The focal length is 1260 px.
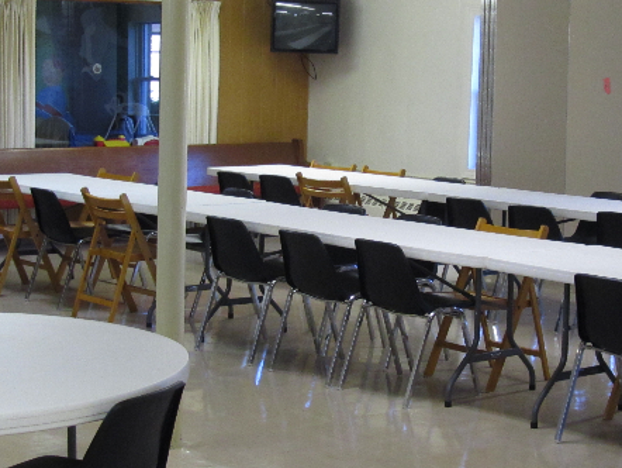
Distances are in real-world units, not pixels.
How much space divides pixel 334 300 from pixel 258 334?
0.61 meters

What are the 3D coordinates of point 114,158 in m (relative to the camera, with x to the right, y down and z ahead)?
(-1.98, -0.76, 12.72)

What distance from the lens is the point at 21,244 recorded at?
11.4m

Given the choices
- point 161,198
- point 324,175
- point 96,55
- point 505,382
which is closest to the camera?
point 161,198

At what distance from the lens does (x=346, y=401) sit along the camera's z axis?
649cm

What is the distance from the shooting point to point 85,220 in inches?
388

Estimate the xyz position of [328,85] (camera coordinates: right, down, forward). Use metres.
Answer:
(0.20, -1.70, 14.38)

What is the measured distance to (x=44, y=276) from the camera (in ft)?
33.4

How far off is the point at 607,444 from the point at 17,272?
6.01 m

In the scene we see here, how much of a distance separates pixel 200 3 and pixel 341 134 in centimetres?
220

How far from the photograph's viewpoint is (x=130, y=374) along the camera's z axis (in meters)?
3.49

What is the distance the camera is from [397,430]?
5961 mm

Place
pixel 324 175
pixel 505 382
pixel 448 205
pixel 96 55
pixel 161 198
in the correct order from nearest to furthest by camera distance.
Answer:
pixel 161 198 → pixel 505 382 → pixel 448 205 → pixel 324 175 → pixel 96 55

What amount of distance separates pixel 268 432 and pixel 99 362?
237cm

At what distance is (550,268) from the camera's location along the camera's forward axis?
19.3 ft

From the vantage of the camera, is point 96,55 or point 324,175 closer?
point 324,175

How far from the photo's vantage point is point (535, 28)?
36.5ft

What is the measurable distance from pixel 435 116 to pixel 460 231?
6007 millimetres

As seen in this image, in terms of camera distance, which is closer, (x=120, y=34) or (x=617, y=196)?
(x=617, y=196)

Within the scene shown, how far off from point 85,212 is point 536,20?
14.6ft

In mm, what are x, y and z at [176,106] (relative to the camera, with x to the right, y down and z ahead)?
(-574, -545, 5373)

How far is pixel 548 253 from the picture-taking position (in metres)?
6.46

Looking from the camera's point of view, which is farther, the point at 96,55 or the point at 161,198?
the point at 96,55
